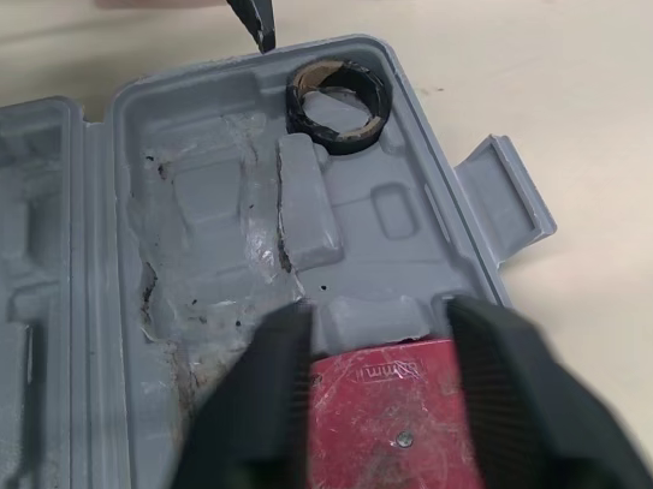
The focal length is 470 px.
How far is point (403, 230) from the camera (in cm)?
17.4
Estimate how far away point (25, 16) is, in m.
0.259
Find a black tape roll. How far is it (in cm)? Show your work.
Location: (327, 73)
Endpoints: (290, 82), (383, 128)
Size in pixels = √((383 - 290)² + (128 - 82)²) = 104 px
Actual size ≈ 4.2 cm
Distance = focal length × actual size / size in pixels = 470 × 4.2 / 104 = 19.0 cm
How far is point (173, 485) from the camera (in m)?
0.059
